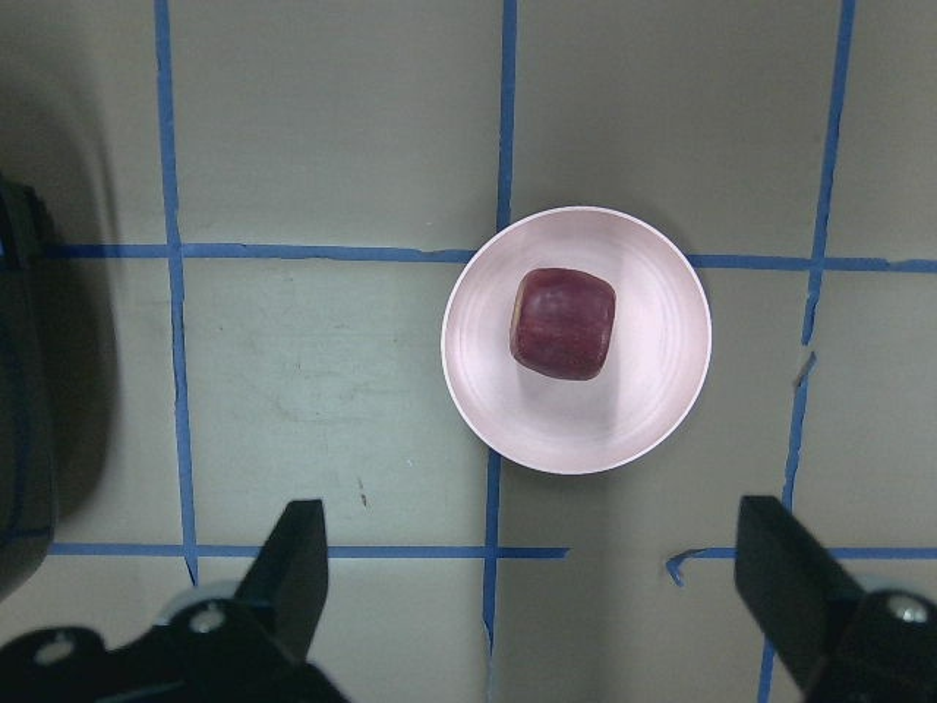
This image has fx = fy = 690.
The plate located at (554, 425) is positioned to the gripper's right.
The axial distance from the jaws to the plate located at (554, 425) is 13.8 in.
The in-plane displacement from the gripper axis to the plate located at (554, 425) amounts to 1.4 in right and 3.6 in down.
